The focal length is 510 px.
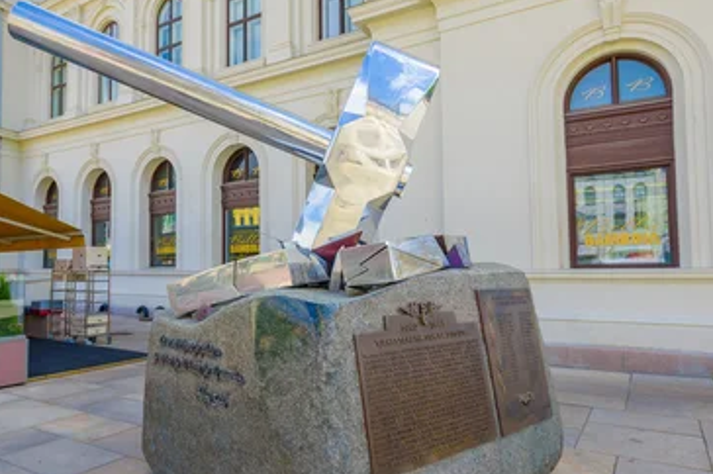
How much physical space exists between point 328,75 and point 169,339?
999 centimetres

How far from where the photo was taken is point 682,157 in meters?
8.00

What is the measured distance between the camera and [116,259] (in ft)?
50.0

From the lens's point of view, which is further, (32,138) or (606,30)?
(32,138)

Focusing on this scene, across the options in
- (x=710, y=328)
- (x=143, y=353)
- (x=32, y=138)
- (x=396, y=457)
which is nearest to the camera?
(x=396, y=457)

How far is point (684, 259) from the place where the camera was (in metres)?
7.89

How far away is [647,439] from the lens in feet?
15.9

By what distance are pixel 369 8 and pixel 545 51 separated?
3.40 metres

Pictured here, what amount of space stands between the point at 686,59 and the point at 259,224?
9.22m

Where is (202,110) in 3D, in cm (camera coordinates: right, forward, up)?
(-122, 393, 99)

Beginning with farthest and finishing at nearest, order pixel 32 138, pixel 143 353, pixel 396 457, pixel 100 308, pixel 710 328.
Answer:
pixel 32 138
pixel 100 308
pixel 143 353
pixel 710 328
pixel 396 457

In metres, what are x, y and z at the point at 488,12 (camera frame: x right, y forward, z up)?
(2.16, 8.95, 3.75)

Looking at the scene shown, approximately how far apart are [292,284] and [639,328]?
634 cm

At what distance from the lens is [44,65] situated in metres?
18.8

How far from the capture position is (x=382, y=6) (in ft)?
32.4

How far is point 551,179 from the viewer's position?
8.48 meters

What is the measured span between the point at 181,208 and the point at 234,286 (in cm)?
1161

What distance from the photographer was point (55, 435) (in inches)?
179

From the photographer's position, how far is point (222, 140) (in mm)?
13651

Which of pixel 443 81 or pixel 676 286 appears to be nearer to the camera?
pixel 676 286

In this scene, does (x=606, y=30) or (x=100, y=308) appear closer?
(x=606, y=30)

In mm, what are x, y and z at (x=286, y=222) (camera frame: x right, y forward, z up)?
(-1752, 12441, 355)

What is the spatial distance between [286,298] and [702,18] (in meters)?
7.99
